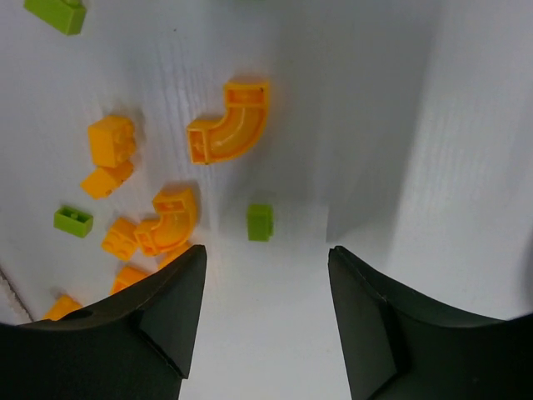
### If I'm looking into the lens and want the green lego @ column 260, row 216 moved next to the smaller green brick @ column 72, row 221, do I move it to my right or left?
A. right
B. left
A

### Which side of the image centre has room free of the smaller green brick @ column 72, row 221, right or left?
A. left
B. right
B

